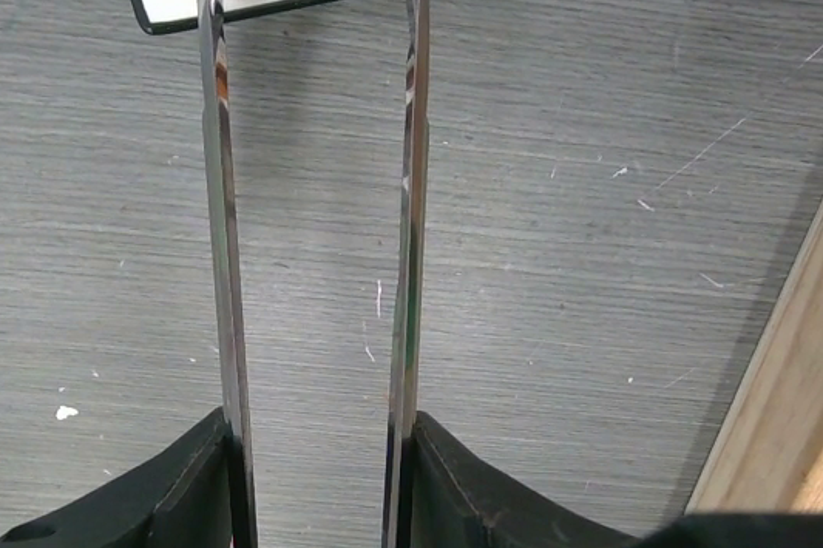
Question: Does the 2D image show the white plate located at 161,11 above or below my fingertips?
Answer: In the 2D image, the white plate located at 161,11 is above the fingertips.

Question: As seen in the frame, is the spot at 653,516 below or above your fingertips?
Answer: In the frame, the spot at 653,516 is below the fingertips.

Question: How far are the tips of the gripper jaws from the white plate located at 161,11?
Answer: Something like 13.2cm.

